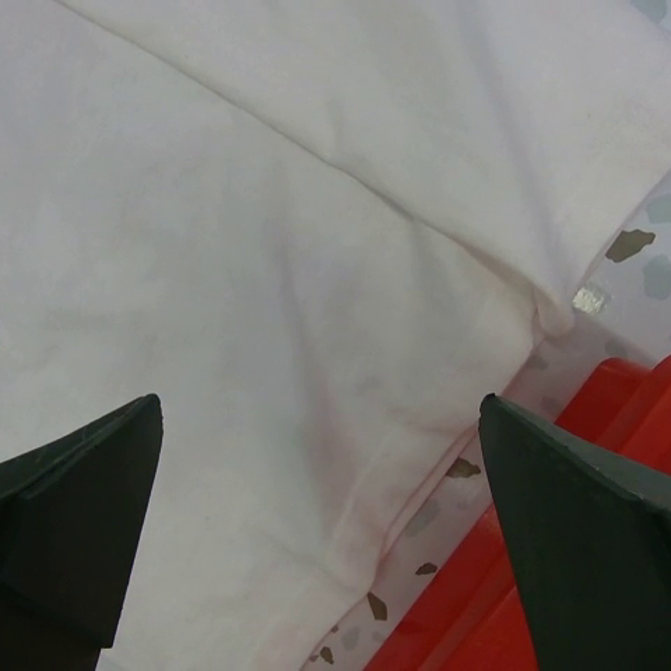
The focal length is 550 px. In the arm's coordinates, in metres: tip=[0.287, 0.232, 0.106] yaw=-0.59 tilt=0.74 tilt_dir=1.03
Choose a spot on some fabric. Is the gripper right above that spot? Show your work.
Fabric: pixel (308, 222)
Where the gripper would land: (332, 356)
Offset right in the picture ≈ -0.010 m
Offset up in the picture ≈ 0.058 m
Picture right, in the arm's axes = (cos(yaw), sin(yaw)) = (cos(-0.59), sin(-0.59)) = (0.831, -0.556)
Picture up, in the arm's axes = (-sin(yaw), cos(yaw)) = (0.556, 0.831)
Move = offset right * picture right + offset up * picture up = -0.010 * (0.831, -0.556) + 0.058 * (0.556, 0.831) = (0.024, 0.054) m
New position = tip + move = (0.287, 0.232) + (0.024, 0.054) = (0.311, 0.286) m
Length of the move = sqrt(0.024^2 + 0.054^2) = 0.059 m
Lined up (within 0.02 m)? 0.059 >= 0.02, so no
